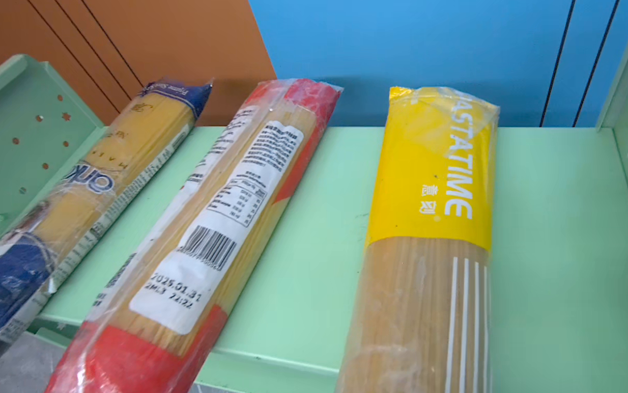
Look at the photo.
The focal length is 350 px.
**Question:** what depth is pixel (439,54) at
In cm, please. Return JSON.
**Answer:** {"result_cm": 38.4}

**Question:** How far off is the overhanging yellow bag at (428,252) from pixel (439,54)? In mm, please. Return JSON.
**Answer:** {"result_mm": 281}

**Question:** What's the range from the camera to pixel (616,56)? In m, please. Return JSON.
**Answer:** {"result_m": 0.328}

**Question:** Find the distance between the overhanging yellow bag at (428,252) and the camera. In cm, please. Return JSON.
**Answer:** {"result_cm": 17.7}

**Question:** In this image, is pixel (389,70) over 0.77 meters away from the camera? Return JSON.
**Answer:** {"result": false}

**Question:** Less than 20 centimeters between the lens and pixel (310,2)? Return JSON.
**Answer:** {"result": false}

